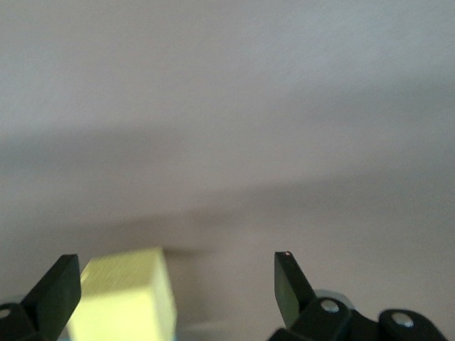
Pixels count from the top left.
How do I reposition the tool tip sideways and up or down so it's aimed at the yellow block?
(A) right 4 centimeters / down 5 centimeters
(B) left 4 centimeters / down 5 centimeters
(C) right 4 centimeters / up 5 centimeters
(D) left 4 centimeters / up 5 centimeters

(B)

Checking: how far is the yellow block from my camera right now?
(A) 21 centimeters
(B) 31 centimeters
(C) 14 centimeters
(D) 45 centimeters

(A)

